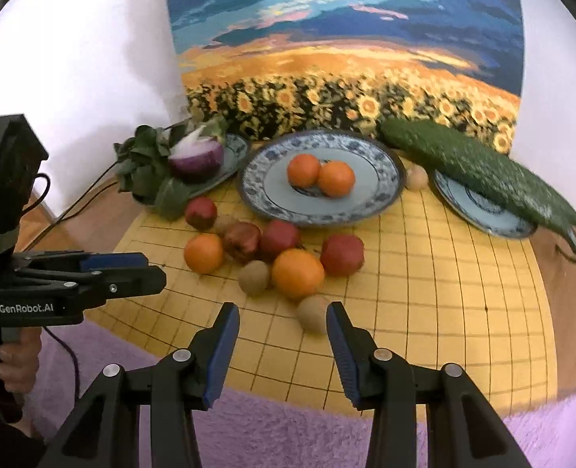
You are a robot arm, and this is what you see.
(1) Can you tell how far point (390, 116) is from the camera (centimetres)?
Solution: 27.0
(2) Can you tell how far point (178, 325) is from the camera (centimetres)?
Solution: 16.8
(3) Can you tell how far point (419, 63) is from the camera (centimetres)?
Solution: 20.7
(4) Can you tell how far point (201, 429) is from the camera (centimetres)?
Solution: 11.0
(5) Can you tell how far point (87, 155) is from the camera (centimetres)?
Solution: 33.1
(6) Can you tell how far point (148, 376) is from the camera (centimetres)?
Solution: 6.2
